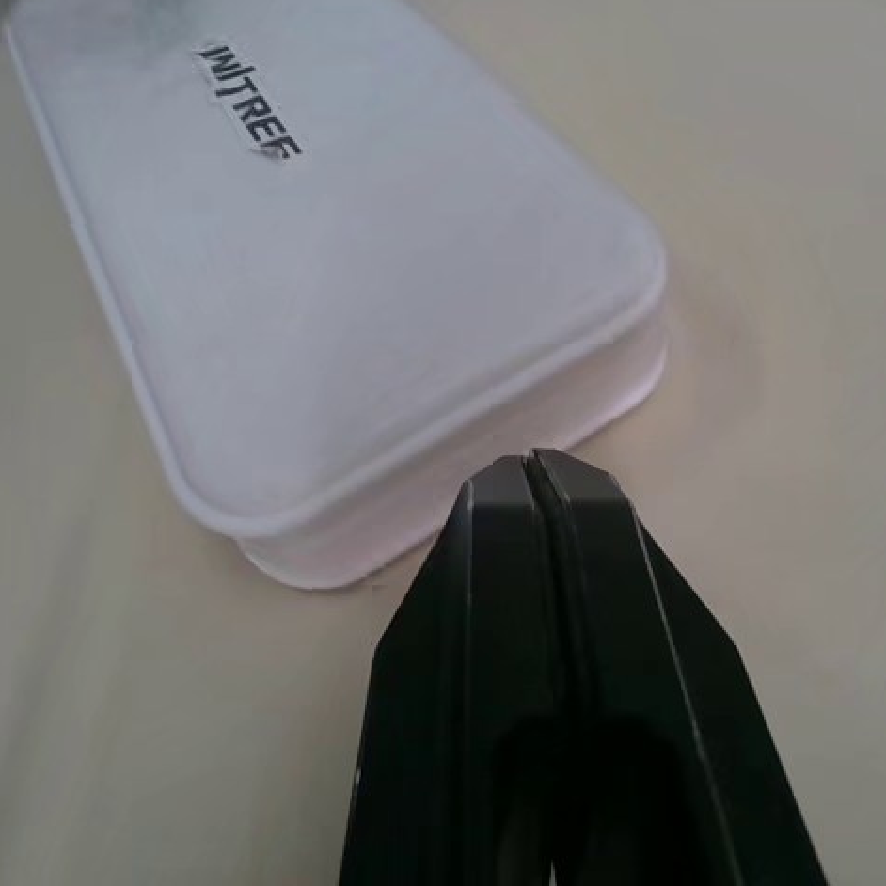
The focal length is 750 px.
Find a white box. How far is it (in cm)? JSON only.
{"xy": [369, 284], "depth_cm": 11.8}
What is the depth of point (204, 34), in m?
0.167
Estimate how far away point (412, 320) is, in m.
0.112
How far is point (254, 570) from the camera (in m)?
0.129
